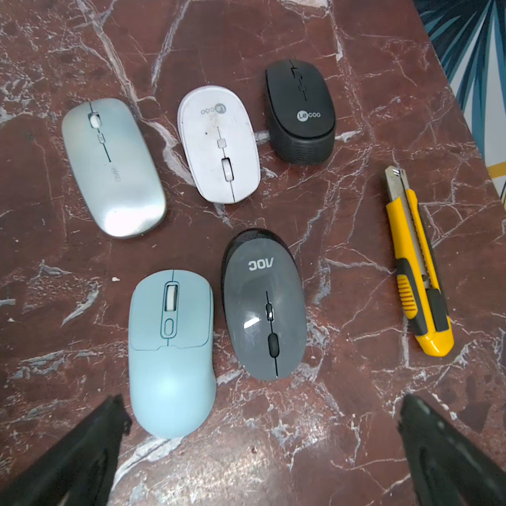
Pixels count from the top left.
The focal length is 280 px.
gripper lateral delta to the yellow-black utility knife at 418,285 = right: 132 millimetres
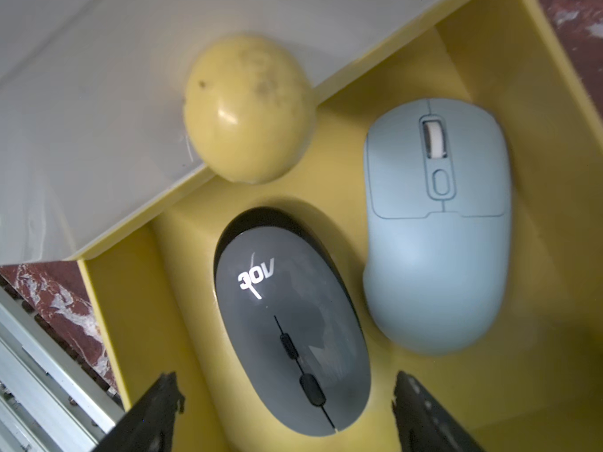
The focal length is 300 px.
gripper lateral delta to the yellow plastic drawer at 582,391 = right: 137 millimetres
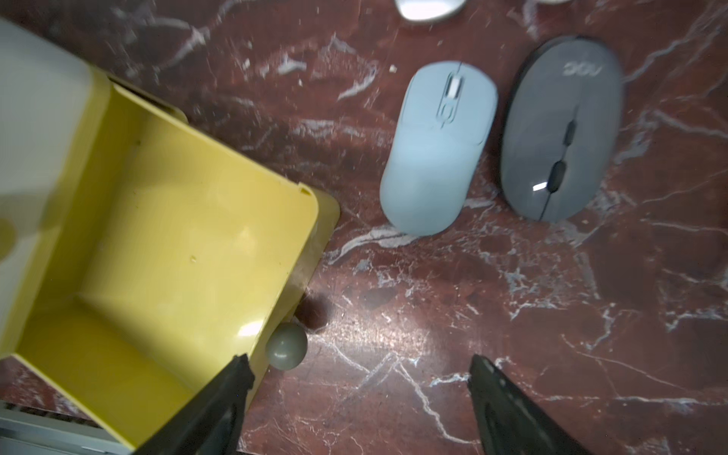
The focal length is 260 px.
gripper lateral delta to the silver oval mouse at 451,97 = right: 57 millimetres
